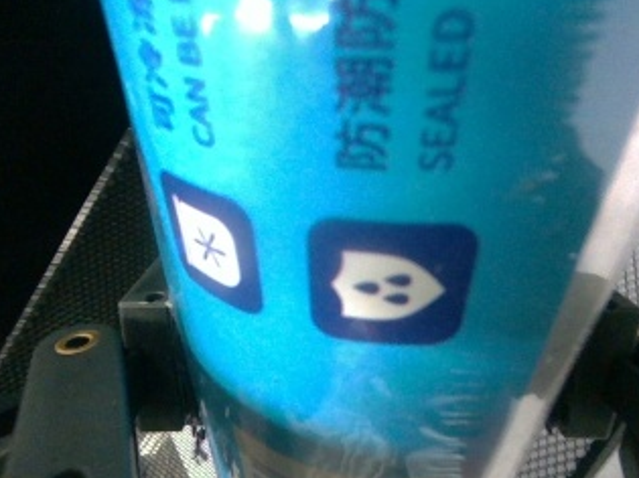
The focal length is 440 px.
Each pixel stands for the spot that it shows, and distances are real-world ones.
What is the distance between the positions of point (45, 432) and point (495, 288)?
0.182ft

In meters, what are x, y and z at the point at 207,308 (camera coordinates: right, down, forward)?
(-0.014, 0.009, 0.056)

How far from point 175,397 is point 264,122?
6.1cm

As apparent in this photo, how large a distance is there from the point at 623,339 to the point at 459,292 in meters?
0.047

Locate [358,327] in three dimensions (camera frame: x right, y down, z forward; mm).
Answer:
(4, 10, 49)

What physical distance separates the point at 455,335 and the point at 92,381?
0.162 feet

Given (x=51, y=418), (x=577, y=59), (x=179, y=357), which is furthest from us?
(x=179, y=357)

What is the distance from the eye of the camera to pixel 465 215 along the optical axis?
0.133 feet

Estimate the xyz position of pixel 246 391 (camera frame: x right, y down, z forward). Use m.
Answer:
(-0.010, 0.021, 0.061)

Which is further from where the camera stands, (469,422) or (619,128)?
(469,422)

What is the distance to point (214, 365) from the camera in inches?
2.48

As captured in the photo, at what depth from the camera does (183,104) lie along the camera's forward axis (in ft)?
0.134

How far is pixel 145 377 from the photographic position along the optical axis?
0.077 m

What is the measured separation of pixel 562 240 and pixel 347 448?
0.131ft

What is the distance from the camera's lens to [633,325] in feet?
0.241

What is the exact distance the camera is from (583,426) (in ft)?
0.257

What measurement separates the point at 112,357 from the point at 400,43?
0.059m

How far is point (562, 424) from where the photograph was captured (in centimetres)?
8.0

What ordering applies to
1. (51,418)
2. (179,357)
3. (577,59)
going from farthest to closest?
1. (179,357)
2. (51,418)
3. (577,59)

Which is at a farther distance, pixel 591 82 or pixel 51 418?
pixel 51 418

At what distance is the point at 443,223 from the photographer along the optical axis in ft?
0.134

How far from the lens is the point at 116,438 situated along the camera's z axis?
0.171 feet

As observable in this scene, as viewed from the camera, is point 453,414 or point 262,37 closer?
point 262,37
